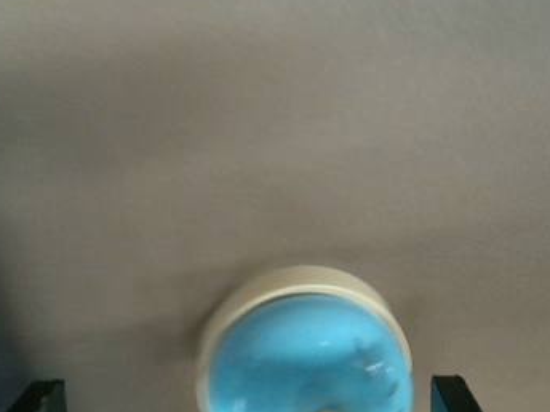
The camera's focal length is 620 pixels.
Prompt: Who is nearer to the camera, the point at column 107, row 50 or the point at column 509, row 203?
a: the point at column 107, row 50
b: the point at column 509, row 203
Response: a

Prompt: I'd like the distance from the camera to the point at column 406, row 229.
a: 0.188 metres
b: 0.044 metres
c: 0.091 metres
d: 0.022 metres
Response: a

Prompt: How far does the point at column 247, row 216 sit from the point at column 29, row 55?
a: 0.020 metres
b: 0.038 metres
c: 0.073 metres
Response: c

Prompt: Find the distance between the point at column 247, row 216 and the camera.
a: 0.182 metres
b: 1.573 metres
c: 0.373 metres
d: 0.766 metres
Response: a

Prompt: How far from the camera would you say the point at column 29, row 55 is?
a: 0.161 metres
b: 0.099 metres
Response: a

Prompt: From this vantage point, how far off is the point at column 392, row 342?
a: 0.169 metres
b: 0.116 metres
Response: a

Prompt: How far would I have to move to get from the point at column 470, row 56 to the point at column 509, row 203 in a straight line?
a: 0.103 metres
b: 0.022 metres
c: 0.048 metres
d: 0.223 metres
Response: c

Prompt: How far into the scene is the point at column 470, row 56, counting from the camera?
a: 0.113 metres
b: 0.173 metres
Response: b

